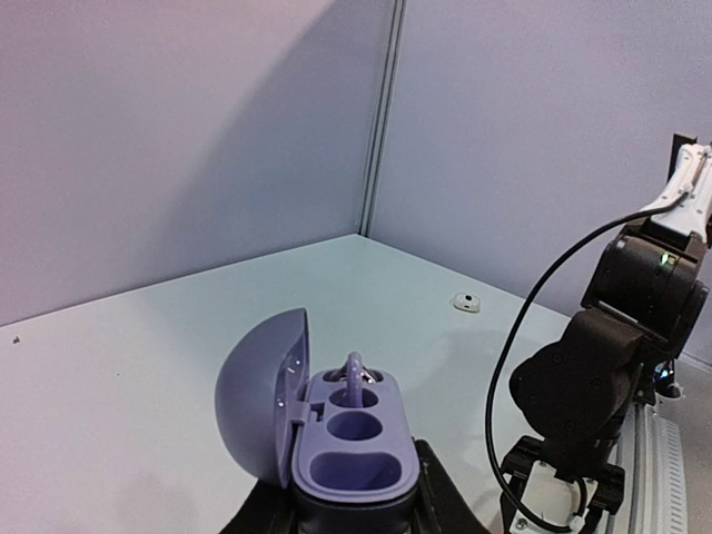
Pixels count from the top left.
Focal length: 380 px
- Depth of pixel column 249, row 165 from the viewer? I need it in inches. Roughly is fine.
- Looks like 28 inches.
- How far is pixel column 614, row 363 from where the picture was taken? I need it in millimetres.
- Around 155 millimetres.
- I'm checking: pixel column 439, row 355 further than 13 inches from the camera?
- Yes
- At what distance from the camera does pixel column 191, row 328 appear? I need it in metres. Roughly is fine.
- 0.52 metres.
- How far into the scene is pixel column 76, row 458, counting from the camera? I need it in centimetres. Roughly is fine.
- Maybe 27 centimetres.
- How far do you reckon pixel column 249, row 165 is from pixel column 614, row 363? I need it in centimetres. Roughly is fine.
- Just about 69 centimetres.
